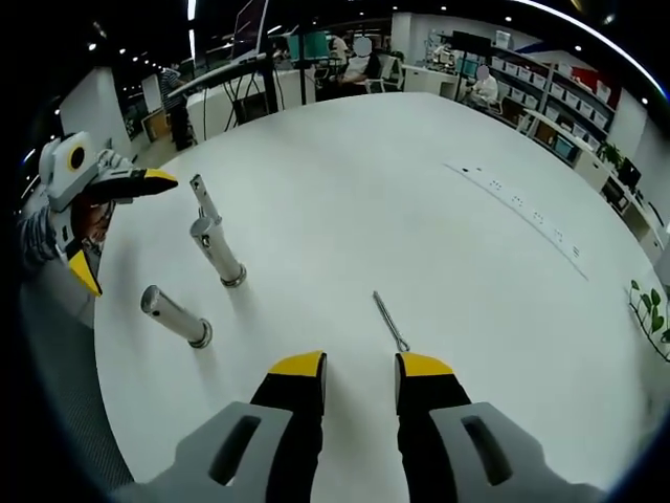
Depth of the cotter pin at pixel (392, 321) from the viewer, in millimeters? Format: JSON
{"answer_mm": 157}
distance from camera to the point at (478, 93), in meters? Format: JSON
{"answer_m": 2.492}
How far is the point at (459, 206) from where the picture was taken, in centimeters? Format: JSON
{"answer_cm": 24.0}
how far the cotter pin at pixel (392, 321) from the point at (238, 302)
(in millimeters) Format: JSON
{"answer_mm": 124}
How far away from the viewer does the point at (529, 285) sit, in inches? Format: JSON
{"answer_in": 6.8}
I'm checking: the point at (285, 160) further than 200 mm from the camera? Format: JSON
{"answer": true}
